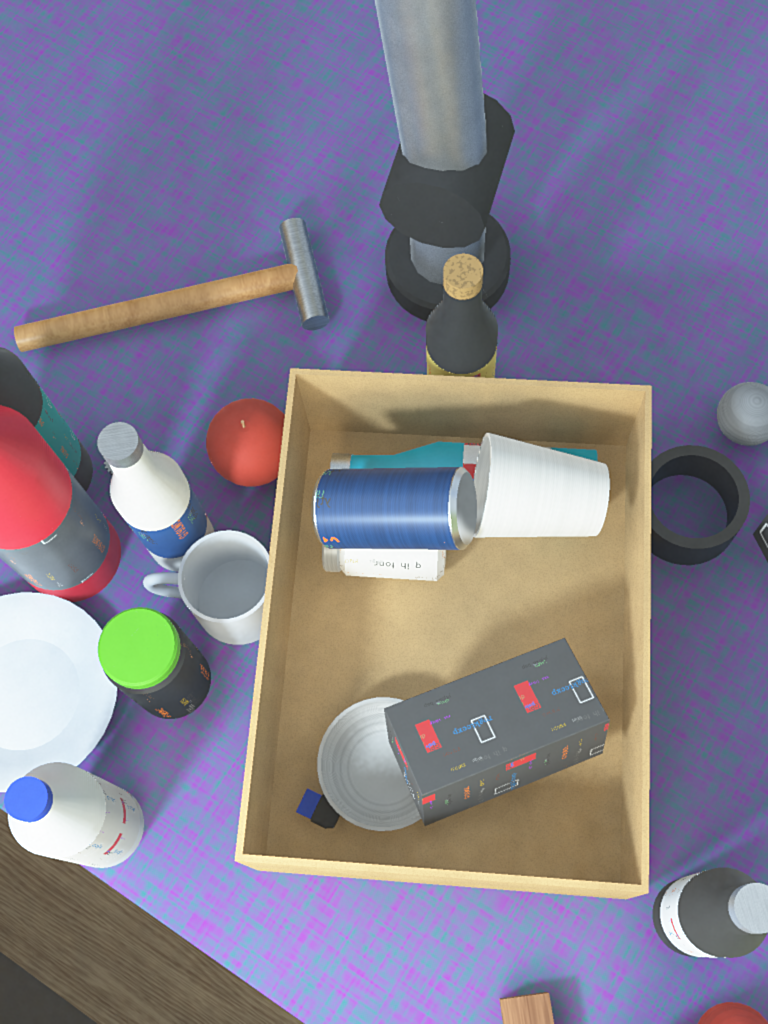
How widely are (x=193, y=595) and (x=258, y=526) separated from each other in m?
0.09

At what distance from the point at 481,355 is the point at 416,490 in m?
0.13

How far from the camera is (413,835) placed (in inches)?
39.98

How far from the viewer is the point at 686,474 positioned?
3.642 ft

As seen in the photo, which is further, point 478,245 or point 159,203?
point 159,203

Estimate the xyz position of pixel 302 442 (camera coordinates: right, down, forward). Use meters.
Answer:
(-0.072, -0.062, 1.095)

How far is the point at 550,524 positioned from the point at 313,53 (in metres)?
0.61

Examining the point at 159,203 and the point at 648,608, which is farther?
the point at 159,203

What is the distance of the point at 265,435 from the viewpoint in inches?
42.14

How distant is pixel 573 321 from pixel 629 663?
0.34 m

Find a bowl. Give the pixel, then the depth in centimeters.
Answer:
[365, 769], 103.2 centimeters

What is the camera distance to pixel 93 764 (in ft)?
3.45

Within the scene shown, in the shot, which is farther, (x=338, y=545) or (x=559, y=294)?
(x=559, y=294)

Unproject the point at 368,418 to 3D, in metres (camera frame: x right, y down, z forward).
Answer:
(-0.014, -0.084, 1.108)

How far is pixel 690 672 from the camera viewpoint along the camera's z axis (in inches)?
41.43

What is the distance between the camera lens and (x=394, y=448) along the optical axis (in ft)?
3.71

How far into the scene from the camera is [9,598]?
1082 millimetres

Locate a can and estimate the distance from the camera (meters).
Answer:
(395, 508), 0.963 meters

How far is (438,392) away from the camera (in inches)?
41.12
